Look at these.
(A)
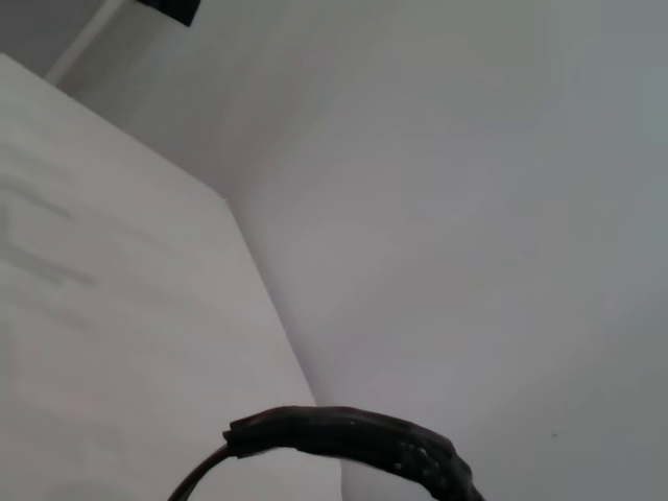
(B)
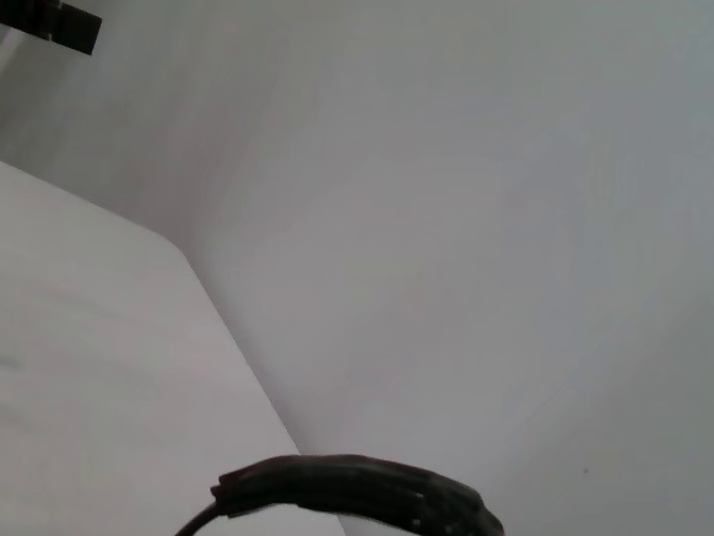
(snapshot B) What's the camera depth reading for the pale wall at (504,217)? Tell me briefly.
Approximately 20.8in.
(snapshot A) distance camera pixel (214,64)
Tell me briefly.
35.8in, roughly.
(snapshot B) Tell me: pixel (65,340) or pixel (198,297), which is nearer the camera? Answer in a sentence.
Pixel (65,340) is closer to the camera.
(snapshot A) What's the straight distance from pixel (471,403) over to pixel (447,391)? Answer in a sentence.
It's about 0.9in.
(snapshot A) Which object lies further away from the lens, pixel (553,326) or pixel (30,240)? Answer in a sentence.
Pixel (553,326) is the farther one.
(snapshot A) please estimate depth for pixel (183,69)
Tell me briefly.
Estimated at 37.7in.
